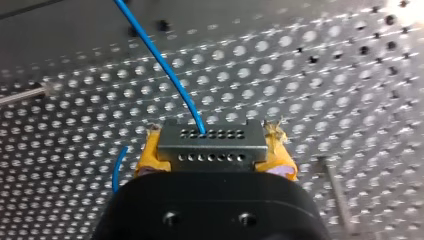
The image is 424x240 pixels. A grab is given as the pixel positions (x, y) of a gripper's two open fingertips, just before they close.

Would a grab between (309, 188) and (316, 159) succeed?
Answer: No

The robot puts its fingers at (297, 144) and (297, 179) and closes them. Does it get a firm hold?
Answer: No

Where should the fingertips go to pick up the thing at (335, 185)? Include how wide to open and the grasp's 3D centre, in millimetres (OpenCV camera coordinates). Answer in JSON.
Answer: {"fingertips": [[317, 179], [347, 177]], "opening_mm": 27, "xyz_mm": [112, 51, 278]}

